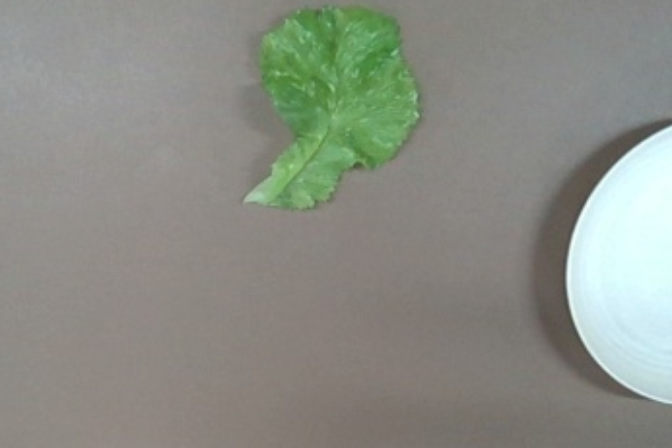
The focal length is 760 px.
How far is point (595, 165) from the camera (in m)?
0.59
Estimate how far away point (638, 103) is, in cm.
57.6
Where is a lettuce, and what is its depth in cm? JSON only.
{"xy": [338, 82], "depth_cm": 57.1}
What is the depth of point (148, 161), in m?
0.60
